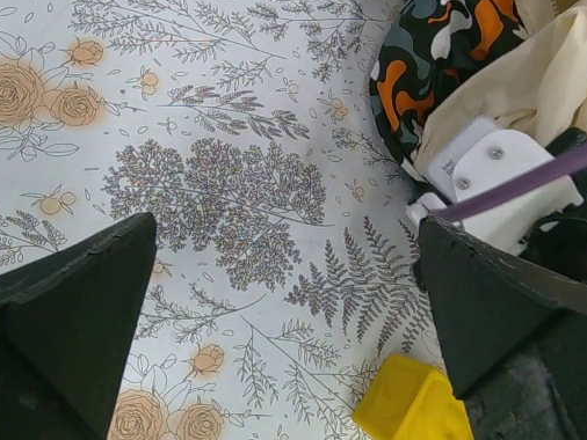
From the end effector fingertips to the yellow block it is 0.19 m.
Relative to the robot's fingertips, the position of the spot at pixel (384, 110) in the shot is higher.
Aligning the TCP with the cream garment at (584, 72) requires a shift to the right.
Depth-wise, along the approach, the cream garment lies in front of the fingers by 0.10 m.
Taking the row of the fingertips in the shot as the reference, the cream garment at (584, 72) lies above it.
